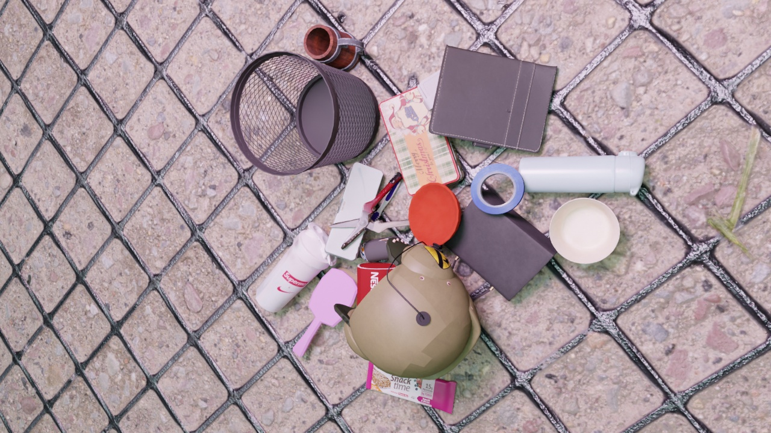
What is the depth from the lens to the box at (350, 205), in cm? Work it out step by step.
Edge pixels: (370, 166), (339, 257)
Real span across the view ≈ 19.8 cm
Span in pixels = √((370 - 339)² + (257 - 166)²) = 96 px
Focal length ≈ 550 px
Distance from the camera = focal length · real span / span in pixels = 550 · 19.8 / 96 = 113.4 cm
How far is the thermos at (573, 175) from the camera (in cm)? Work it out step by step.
Edge pixels: (517, 169), (644, 172)
Real span across the view ≈ 22.4 cm
Span in pixels = √((644 - 517)² + (172 - 169)²) = 127 px
Distance from the camera = focal length · real span / span in pixels = 550 · 22.4 / 127 = 97.0 cm
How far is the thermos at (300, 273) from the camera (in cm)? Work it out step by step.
Edge pixels: (257, 302), (328, 235)
Real span across the view ≈ 21.4 cm
Span in pixels = √((328 - 257)² + (302 - 235)²) = 98 px
Distance from the camera = focal length · real span / span in pixels = 550 · 21.4 / 98 = 120.1 cm
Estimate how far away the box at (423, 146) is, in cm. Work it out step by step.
Edge pixels: (411, 88), (448, 184)
Real span across the view ≈ 20.5 cm
Span in pixels = √((448 - 411)² + (184 - 88)²) = 103 px
Distance from the camera = focal length · real span / span in pixels = 550 · 20.5 / 103 = 109.5 cm
